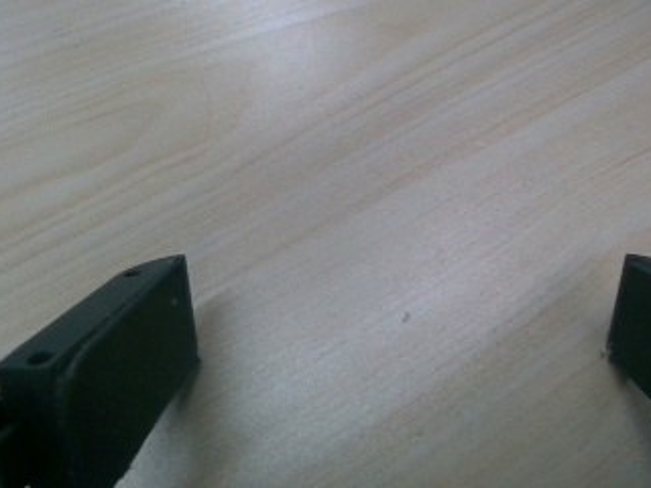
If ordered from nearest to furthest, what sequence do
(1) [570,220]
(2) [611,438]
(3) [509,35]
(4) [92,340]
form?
1. (4) [92,340]
2. (2) [611,438]
3. (1) [570,220]
4. (3) [509,35]

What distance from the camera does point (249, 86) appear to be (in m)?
0.143

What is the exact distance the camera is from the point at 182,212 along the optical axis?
12.6cm

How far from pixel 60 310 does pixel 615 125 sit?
16.7 centimetres

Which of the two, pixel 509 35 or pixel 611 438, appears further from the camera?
pixel 509 35

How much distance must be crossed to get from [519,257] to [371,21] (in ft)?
0.314

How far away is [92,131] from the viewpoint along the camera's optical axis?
13.9cm

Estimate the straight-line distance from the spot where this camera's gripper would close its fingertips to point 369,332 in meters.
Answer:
0.016

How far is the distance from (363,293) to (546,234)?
54 millimetres

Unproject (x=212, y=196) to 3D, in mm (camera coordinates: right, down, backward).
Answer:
(-32, -14, -127)

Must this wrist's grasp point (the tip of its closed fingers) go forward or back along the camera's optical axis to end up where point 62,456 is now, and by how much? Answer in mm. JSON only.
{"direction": "back", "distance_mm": 53}

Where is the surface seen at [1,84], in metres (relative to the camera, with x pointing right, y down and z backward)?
(-0.103, -0.051, -0.148)

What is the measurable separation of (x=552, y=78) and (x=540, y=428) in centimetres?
10.8

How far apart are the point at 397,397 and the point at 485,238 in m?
0.048

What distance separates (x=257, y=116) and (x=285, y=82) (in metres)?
0.016

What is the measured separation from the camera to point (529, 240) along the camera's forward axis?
11.7 centimetres

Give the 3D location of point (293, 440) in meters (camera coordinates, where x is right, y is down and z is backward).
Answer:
(-0.007, 0.044, -0.101)

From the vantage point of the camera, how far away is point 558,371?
103mm

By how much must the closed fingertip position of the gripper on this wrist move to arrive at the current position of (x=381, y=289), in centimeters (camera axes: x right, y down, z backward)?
(-0.4, 0.4, -0.1)

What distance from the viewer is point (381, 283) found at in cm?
11.4

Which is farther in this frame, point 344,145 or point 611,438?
point 344,145

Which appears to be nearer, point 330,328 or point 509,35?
point 330,328

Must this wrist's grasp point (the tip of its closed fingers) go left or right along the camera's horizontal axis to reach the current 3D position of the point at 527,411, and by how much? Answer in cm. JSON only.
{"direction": "right", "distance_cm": 2.9}

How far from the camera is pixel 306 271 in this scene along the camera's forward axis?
11.7 centimetres

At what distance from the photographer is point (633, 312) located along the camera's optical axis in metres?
0.080

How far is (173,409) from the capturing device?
105mm

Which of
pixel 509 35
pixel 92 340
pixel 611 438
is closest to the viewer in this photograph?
pixel 92 340
